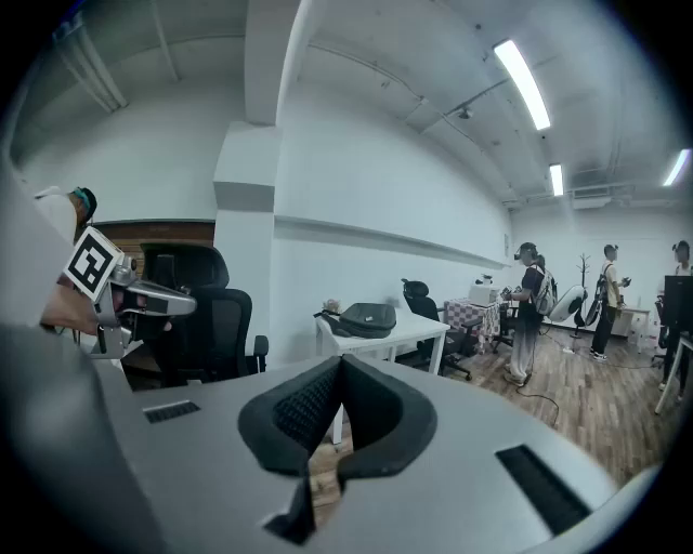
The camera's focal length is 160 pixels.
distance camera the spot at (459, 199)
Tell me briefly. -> Looks like 2.06 metres.
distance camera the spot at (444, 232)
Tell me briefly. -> Looks like 1.89 metres.
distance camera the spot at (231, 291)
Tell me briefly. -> Looks like 0.50 metres.
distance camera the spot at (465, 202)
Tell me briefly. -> Looks like 2.13 metres.
